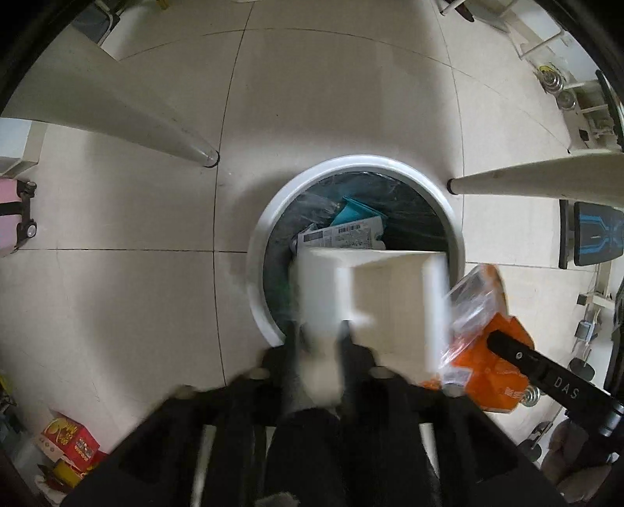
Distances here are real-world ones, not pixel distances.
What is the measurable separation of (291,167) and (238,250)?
0.202m

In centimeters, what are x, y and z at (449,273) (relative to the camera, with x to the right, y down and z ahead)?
(16.2, 1.1, 25.6)

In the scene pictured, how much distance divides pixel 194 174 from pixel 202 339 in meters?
0.370

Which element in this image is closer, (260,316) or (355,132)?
(260,316)

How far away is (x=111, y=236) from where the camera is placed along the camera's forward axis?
16.88 inches

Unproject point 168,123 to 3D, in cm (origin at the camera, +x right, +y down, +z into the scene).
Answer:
(-18.1, -17.7, 22.0)

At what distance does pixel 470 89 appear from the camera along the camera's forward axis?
45.4 cm

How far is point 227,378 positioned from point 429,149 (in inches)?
29.42

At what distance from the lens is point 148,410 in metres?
0.530

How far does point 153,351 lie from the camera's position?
0.493 meters

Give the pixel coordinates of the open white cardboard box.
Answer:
(374,300)

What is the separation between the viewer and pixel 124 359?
0.488 m

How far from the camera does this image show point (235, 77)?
40.3 centimetres

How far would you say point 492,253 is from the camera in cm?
55.2

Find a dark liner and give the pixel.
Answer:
[309,205]

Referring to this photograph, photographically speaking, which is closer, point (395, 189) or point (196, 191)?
point (395, 189)

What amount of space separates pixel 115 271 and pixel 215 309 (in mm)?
291

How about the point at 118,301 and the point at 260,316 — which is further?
the point at 118,301

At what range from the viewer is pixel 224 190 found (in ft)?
1.473
